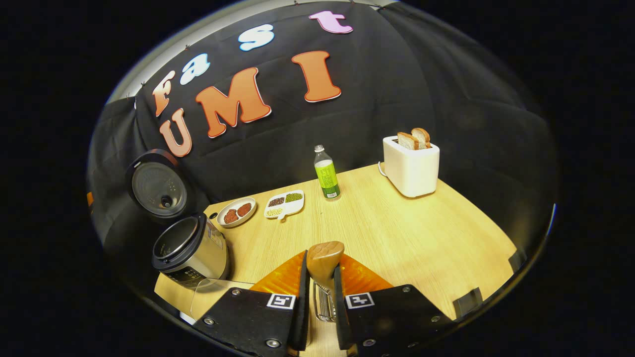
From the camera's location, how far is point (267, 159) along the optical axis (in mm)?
726

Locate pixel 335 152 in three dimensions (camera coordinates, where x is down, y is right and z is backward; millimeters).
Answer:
(-154, 74, -715)

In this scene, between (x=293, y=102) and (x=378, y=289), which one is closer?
(x=378, y=289)

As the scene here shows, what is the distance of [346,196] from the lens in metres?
0.540

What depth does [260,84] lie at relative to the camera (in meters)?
0.538

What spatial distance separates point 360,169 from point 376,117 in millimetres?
288

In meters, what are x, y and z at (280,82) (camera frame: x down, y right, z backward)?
(-0.492, -0.171, -0.541)

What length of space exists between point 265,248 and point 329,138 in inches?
21.94

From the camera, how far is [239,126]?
2.072 ft

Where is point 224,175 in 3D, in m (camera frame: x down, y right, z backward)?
(-0.039, -0.524, -0.760)

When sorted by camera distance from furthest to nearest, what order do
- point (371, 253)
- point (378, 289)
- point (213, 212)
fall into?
1. point (213, 212)
2. point (371, 253)
3. point (378, 289)

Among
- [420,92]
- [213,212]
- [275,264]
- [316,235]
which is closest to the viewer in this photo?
[275,264]

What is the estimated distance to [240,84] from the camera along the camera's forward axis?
52.2 centimetres

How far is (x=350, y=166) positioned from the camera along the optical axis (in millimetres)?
750

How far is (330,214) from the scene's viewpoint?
1.538 ft

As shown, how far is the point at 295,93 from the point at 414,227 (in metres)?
0.696

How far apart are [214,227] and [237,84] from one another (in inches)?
26.67

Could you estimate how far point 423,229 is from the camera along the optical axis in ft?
0.975

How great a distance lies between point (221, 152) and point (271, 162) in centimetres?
28.7

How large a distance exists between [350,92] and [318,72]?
0.175 meters

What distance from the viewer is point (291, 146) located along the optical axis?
69.7 cm

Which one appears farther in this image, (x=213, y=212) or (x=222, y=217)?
(x=213, y=212)

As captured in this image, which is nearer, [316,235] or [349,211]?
[316,235]
